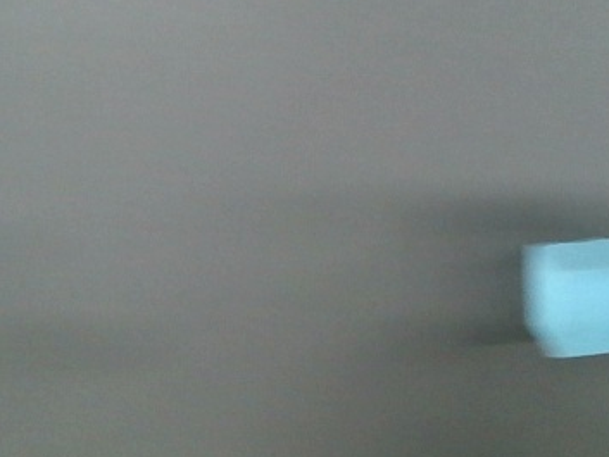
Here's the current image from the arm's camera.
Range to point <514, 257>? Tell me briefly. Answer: It's about 47.9 centimetres away.
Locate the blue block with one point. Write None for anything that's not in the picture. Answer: <589, 295>
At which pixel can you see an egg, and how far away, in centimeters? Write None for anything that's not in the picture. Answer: None
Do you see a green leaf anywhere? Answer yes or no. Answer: no
